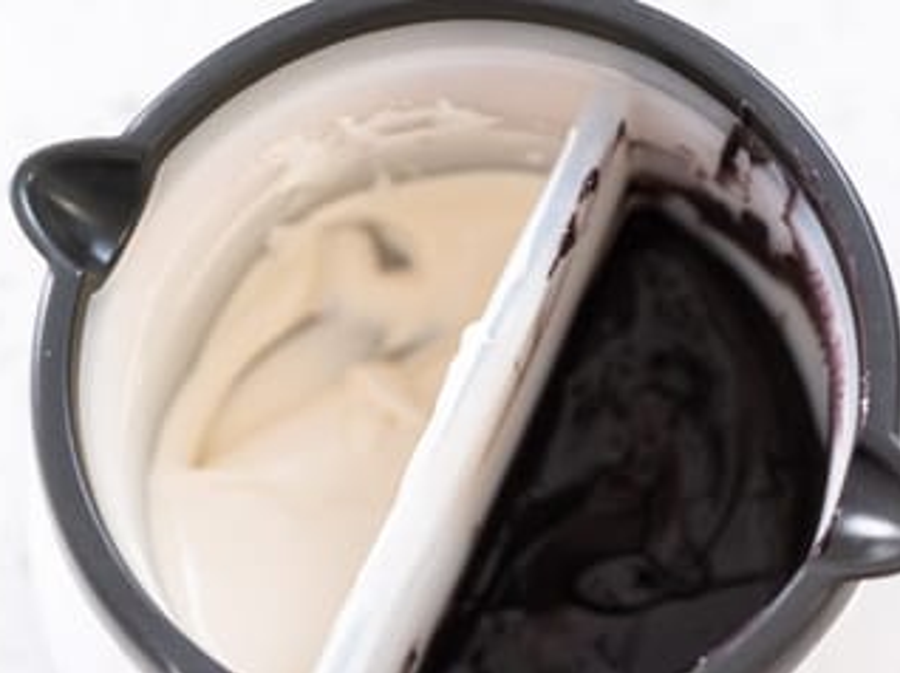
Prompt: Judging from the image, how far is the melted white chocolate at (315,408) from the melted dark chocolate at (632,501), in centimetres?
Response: 5.6

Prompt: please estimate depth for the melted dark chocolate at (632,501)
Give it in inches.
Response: 22.8

